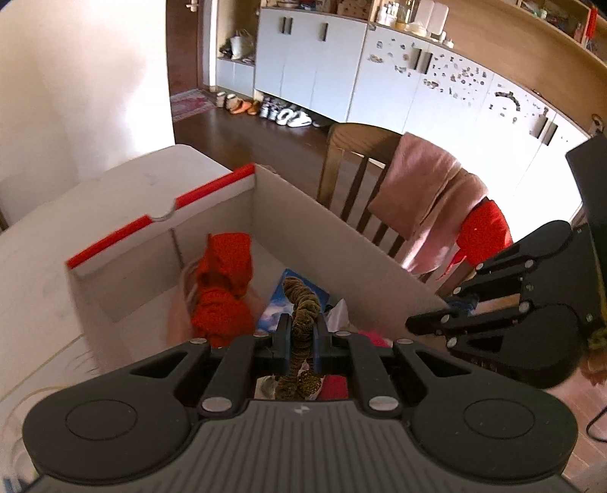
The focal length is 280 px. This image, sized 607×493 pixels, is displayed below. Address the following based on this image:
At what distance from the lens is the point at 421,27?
1.227m

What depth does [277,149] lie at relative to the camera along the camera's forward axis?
6.207 feet

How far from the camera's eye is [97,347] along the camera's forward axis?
0.150 m

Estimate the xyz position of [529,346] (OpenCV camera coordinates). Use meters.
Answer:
(0.110, 0.045, 0.098)

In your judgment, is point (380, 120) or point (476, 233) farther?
point (380, 120)

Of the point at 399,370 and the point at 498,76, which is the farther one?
the point at 498,76

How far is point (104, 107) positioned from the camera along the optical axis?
80.6 cm

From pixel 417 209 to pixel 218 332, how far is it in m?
0.508

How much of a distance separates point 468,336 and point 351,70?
1.914 metres

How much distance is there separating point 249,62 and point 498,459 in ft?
8.933

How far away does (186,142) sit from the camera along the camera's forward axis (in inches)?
72.29

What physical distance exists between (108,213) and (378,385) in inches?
16.92

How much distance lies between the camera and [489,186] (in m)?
1.407

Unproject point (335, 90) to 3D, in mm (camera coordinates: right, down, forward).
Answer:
(246, -1142, 1747)

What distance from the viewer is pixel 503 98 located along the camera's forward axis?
41.85 inches

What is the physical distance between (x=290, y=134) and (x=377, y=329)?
6.748ft

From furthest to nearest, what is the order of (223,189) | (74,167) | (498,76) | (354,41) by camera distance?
(354,41), (498,76), (74,167), (223,189)

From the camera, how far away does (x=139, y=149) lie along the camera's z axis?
1063 millimetres

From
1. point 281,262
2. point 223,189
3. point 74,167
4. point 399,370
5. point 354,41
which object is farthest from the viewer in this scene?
point 354,41

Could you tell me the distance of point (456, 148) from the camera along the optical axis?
1.434 m

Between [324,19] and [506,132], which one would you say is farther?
[324,19]

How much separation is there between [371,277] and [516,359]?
0.146 meters

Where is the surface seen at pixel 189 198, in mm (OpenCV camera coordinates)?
(-98, -50, 237)
